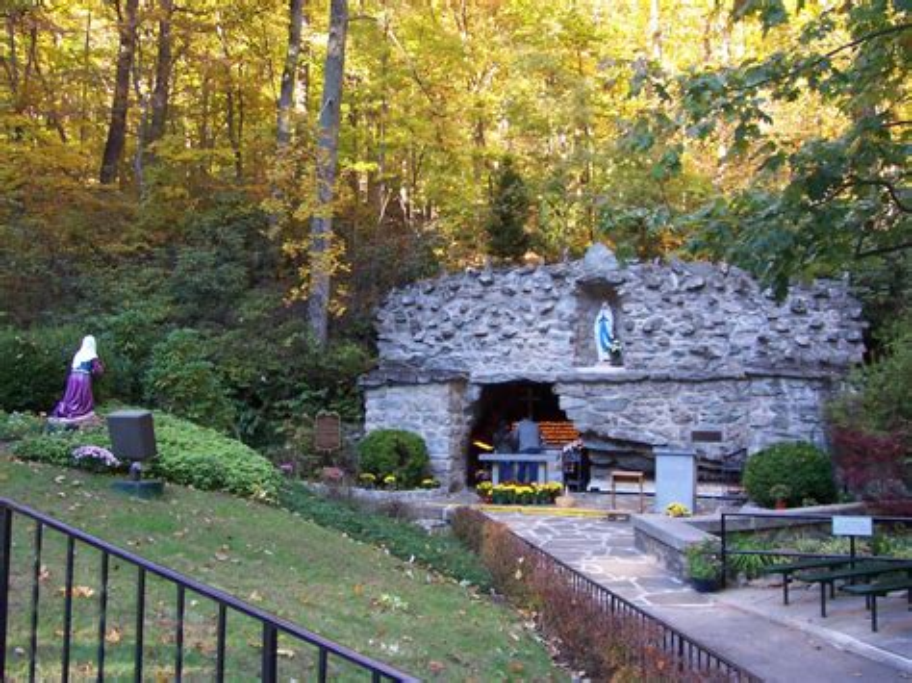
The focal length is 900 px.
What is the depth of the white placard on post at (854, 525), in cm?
797.3
